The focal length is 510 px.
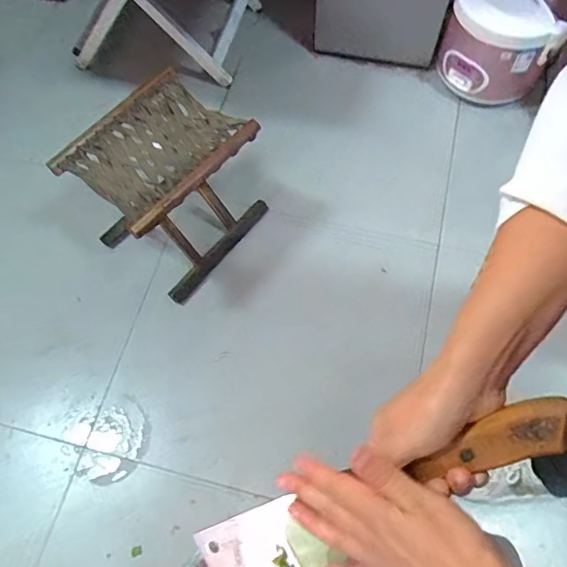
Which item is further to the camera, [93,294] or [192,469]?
[93,294]

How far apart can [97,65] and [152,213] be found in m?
0.78

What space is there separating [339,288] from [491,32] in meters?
0.68

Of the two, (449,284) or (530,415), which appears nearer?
(530,415)

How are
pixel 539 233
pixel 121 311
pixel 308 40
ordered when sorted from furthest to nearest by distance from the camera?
pixel 308 40 → pixel 121 311 → pixel 539 233

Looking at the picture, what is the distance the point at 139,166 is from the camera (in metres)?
0.84

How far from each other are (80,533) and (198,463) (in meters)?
0.23

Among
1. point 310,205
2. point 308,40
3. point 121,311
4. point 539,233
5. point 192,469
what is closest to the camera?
point 539,233

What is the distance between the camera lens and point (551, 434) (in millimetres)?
291

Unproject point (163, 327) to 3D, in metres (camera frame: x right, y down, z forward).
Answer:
(-0.241, 0.089, 1.023)

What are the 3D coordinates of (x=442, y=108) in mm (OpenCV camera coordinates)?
(400, -439, 1274)

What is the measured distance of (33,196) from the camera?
1154 mm

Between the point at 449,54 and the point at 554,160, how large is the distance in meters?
1.08

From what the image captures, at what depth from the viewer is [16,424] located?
959 millimetres

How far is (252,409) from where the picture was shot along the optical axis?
0.99 m

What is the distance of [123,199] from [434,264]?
650mm

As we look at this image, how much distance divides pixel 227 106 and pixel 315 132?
0.23m

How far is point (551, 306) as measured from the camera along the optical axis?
0.945 ft

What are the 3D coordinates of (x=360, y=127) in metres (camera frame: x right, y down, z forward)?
(0.197, -0.401, 1.304)

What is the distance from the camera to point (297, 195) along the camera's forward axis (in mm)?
1181

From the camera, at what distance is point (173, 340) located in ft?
3.34

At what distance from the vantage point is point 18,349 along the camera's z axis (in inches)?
39.70

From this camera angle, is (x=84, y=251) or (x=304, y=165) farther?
(x=304, y=165)
